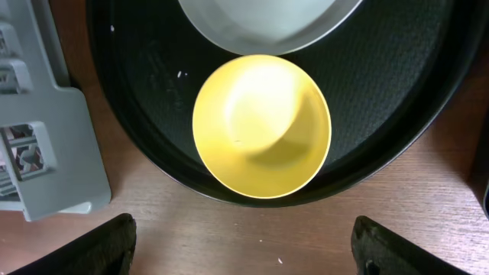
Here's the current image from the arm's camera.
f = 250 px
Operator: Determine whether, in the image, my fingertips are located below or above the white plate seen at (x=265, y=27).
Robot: Below.
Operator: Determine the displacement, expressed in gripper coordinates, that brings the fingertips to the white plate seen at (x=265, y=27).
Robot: 0.020 m to the right, 0.068 m up, 0.181 m forward.
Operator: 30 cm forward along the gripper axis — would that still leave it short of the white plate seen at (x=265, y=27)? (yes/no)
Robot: No.
